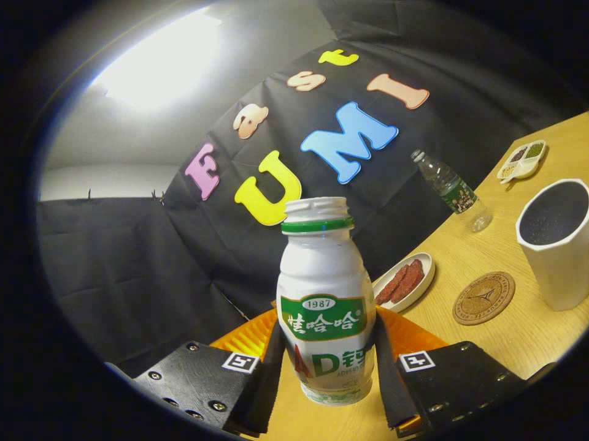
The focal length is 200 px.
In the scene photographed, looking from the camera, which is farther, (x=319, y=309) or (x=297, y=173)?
(x=297, y=173)

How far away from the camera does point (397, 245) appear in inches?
26.10

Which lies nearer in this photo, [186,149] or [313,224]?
[313,224]

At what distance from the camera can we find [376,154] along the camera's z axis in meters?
0.70

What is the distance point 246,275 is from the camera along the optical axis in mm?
924

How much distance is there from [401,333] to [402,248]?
2.194 feet

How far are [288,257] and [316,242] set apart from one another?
0.060 ft

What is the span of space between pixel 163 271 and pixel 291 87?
127.5cm

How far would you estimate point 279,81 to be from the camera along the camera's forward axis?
0.92m

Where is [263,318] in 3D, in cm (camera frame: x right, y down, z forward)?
(-2.2, 7.0, 11.3)

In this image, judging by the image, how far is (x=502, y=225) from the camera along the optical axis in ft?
0.62

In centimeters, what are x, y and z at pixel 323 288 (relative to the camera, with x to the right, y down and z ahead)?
(1.3, 3.7, 8.9)

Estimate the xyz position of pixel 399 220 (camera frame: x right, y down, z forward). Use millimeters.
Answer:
(380, -1, 661)

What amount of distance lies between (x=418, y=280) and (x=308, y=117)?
34.95 inches

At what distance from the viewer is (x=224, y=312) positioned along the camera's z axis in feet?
2.84

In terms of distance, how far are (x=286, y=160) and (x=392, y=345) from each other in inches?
35.13

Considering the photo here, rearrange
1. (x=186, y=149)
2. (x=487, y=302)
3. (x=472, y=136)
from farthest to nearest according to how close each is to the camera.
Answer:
(x=186, y=149) → (x=472, y=136) → (x=487, y=302)

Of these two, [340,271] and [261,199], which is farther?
[261,199]

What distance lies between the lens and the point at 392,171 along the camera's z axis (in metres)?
0.67

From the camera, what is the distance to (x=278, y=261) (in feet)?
2.81

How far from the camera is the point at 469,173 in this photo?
1.751 feet

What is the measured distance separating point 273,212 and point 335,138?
17.81 inches

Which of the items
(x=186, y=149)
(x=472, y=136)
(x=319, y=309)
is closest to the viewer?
(x=319, y=309)
